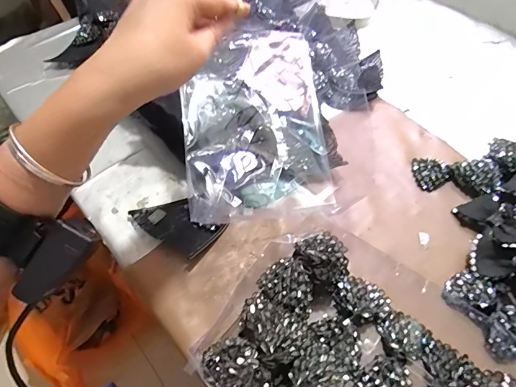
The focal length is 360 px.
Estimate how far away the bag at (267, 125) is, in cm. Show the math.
Edges: (250, 27), (249, 214)
Physical size ≈ 24.9 cm
Size in the image = √((250 − 249)² + (214 − 27)²) = 187 px
Distance from the camera = focal length × physical size / size in the image = 360 × 24.9 / 187 = 47.9 cm
